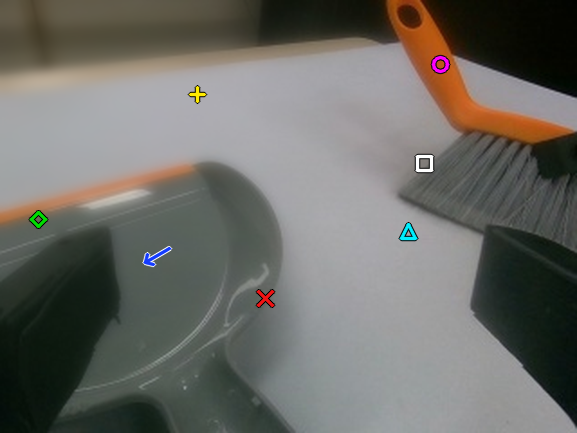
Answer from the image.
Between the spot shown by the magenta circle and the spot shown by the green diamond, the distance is 26.1 cm.
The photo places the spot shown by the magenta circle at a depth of 26.2 cm.
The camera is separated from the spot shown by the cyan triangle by 25.2 cm.
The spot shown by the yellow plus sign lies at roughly 36.2 cm from the camera.
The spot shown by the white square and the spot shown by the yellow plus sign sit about 21.1 cm from each other.
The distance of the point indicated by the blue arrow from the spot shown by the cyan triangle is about 15.9 cm.
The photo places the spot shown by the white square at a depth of 32.7 cm.
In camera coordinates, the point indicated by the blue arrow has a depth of 19.0 cm.
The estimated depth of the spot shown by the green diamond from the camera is 19.7 cm.
